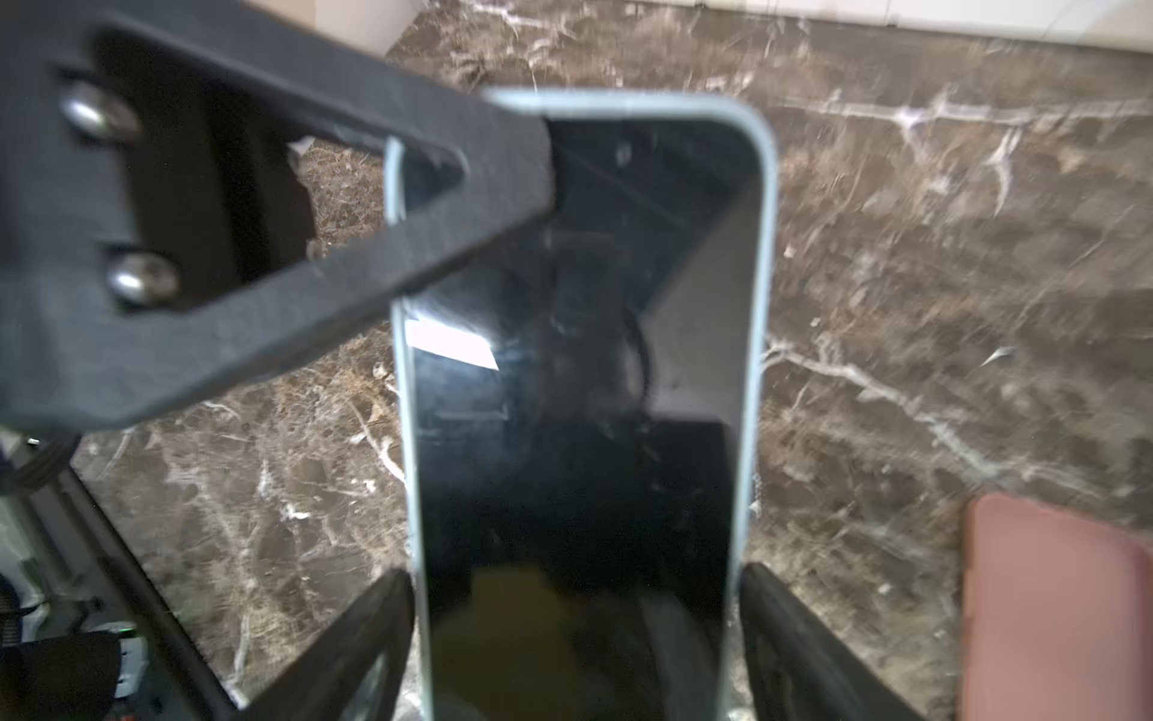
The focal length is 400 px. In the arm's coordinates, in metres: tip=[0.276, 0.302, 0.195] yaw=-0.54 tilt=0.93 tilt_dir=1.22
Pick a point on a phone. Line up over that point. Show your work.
Phone: at (578, 374)
Spot straight below the gripper: (577, 588)
Gap right in the picture ≈ 0.008 m
Gap up in the picture ≈ 0.037 m
Picture right, in the arm's axes = (cos(yaw), sin(yaw)) = (cos(-0.54), sin(-0.54)) = (0.858, -0.514)
Picture up, in the arm's axes = (-sin(yaw), cos(yaw)) = (0.514, 0.858)
Move = gap right * picture right + gap up * picture up = 0.008 * (0.858, -0.514) + 0.037 * (0.514, 0.858) = (0.026, 0.028) m
New position = tip + move = (0.276, 0.302) + (0.026, 0.028) = (0.302, 0.330) m
Length of the move = sqrt(0.026^2 + 0.028^2) = 0.038 m
Already lined up (within 0.02 m)? 0.038 >= 0.02, so no
